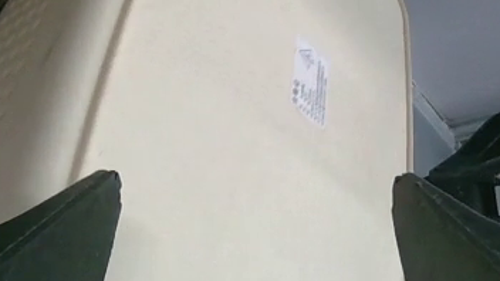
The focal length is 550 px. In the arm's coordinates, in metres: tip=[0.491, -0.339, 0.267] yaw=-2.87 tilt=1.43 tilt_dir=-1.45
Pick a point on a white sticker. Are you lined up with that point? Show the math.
White sticker: at (311, 67)
Going straight down, the gripper lands at: (125, 219)
Gap right in the picture ≈ 0.108 m
Gap up in the picture ≈ 0.111 m
Picture right, in the arm's axes = (cos(yaw), sin(yaw)) = (cos(-2.87), sin(-2.87)) = (-0.963, -0.268)
Picture up, in the arm's axes = (-sin(yaw), cos(yaw)) = (0.268, -0.963)
Move = gap right · picture right + gap up · picture up = 0.108 · (-0.963, -0.268) + 0.111 · (0.268, -0.963) = (-0.074, -0.136) m
Target = tip + move = (0.491, -0.339) + (-0.074, -0.136) = (0.417, -0.475) m
Distance to move = √((-0.074)² + (-0.136)²) = 0.155 m
Lined up (within 0.02 m)? 0.155 ≥ 0.02, so no
